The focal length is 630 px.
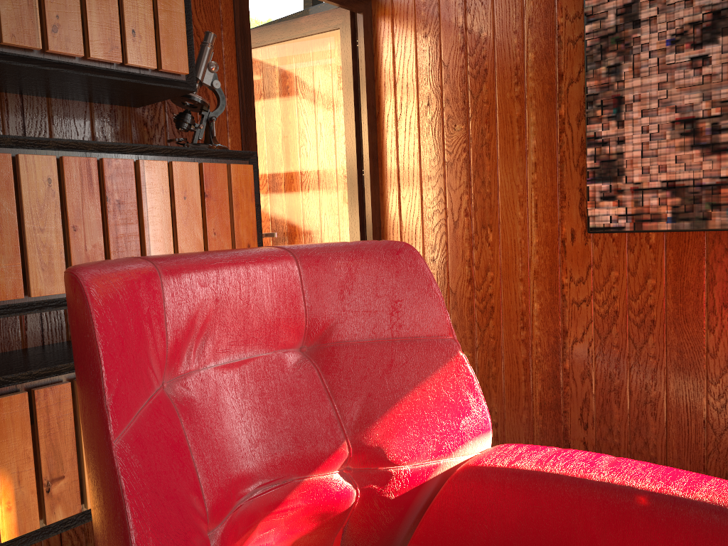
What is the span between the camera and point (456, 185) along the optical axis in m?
2.52

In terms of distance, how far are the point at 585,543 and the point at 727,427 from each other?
4.78 feet

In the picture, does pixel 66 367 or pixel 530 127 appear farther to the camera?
pixel 530 127

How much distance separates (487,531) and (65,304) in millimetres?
1073

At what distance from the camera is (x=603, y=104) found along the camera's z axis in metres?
2.07

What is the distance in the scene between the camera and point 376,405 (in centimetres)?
95

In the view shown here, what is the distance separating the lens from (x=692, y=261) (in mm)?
1990

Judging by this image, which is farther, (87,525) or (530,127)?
(530,127)

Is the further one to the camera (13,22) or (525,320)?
(525,320)

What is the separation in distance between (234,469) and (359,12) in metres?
2.28

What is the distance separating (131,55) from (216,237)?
0.50m

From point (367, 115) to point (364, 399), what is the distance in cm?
195

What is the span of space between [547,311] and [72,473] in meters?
1.63

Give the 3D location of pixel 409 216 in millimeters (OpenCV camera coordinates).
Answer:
(195, -241, 2683)

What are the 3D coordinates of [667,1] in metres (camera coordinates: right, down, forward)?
(0.92, -0.82, 1.91)

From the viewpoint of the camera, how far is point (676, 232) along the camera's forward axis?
201cm

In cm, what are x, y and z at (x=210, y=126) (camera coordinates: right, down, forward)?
(-45, -43, 185)

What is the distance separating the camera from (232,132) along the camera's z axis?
7.13 ft

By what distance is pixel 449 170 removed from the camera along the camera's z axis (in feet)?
8.31

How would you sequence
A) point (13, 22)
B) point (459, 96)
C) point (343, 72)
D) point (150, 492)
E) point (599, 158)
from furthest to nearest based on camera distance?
point (343, 72), point (459, 96), point (599, 158), point (13, 22), point (150, 492)

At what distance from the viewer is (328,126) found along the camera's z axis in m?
2.83

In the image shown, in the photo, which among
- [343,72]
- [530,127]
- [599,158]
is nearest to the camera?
[599,158]

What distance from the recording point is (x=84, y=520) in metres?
1.50
